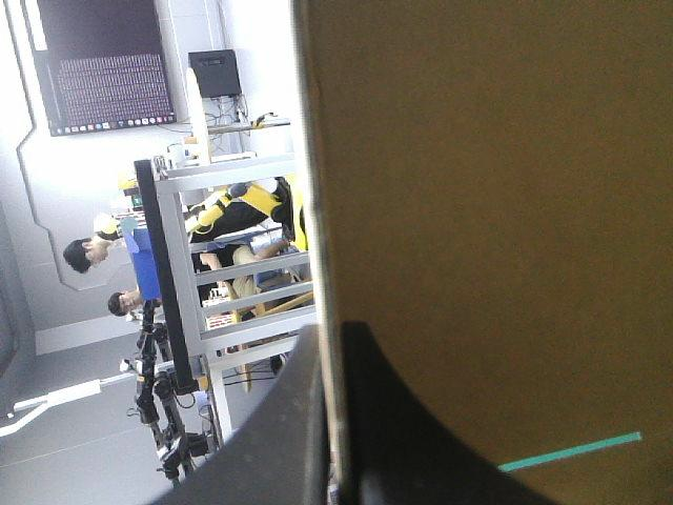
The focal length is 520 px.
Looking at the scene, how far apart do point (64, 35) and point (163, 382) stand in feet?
13.082

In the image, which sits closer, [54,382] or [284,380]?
[284,380]

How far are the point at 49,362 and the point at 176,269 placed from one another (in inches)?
146.82

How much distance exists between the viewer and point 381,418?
79mm

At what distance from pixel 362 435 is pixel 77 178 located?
5359 millimetres

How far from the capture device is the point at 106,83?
15.800ft

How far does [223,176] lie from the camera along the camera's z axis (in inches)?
75.09

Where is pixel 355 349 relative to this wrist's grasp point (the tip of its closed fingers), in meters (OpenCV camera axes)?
(0.003, -0.007, -0.018)

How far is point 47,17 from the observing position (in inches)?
179.49

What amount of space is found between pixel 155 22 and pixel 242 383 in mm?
3505

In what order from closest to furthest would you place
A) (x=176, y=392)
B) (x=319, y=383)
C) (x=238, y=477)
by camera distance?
(x=238, y=477), (x=319, y=383), (x=176, y=392)

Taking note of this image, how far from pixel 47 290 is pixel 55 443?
1.783m

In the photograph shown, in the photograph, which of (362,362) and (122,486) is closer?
(362,362)

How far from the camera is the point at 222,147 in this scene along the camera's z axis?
5.056 m

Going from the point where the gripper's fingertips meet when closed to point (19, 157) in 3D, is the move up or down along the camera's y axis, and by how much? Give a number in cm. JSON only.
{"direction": "up", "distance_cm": 64.9}

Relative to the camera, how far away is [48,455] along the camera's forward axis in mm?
3453

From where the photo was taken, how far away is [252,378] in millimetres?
3138

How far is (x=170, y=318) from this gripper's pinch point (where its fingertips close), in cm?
171.6

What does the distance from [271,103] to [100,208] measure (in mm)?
1942

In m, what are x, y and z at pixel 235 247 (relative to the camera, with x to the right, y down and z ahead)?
(-0.713, 0.154, 3.808)

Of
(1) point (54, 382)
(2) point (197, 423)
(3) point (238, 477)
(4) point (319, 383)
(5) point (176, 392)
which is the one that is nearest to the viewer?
(3) point (238, 477)

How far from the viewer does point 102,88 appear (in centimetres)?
481.3

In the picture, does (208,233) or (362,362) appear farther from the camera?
(208,233)

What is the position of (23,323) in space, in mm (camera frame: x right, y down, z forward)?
(-2780, 873, 4735)

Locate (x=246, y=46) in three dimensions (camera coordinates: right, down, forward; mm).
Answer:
(-798, -1678, 4865)

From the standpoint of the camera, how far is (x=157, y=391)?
6.022 ft

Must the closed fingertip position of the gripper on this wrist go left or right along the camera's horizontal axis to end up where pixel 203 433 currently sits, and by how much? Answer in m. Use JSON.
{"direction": "left", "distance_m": 0.517}
